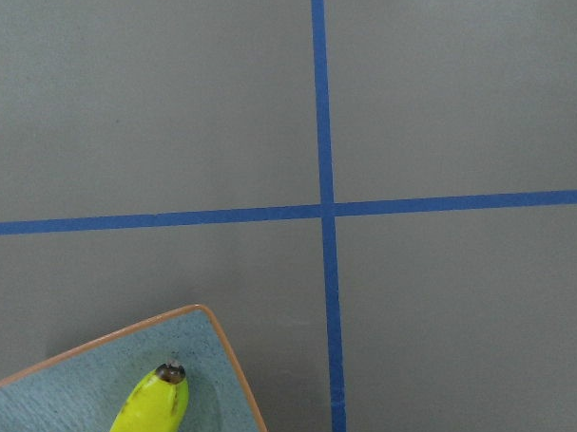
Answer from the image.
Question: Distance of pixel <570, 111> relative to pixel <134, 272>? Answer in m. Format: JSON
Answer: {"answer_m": 0.350}

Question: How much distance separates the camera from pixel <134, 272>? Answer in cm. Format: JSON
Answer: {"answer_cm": 34.0}

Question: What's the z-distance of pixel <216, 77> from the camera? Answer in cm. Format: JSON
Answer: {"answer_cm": 35.6}

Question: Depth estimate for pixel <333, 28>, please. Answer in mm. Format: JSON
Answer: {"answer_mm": 353}

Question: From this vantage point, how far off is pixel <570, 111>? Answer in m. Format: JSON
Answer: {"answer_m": 0.325}

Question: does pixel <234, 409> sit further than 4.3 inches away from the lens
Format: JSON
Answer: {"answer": true}

